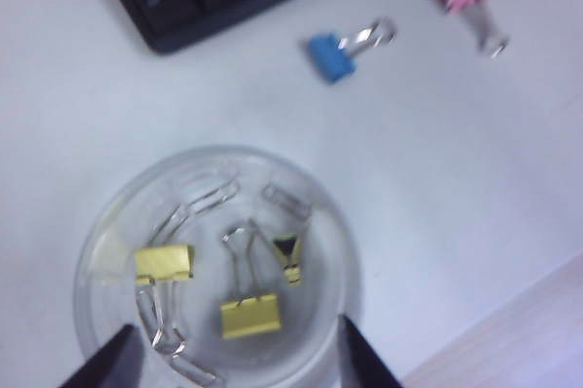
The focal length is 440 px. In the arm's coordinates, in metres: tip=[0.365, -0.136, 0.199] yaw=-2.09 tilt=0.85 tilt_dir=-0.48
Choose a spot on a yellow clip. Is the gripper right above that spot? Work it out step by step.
Yellow clip: pixel (170, 261)
Going straight down, the gripper lands at: (268, 322)
Gap right in the picture ≈ -0.046 m
Gap up in the picture ≈ 0.026 m
Picture right, in the arm's axes = (cos(yaw), sin(yaw)) = (cos(-2.09), sin(-2.09)) = (-0.496, -0.868)
Picture up, in the arm's axes = (-sin(yaw), cos(yaw)) = (0.868, -0.496)
Move = gap right · picture right + gap up · picture up = -0.046 · (-0.496, -0.868) + 0.026 · (0.868, -0.496) = (0.045, 0.027) m
New position = tip + move = (0.365, -0.136) + (0.045, 0.027) = (0.410, -0.109) m
Length of the move = √(0.045² + 0.027²) = 0.052 m
Lined up (within 0.02 m)? 0.052 ≥ 0.02, so no
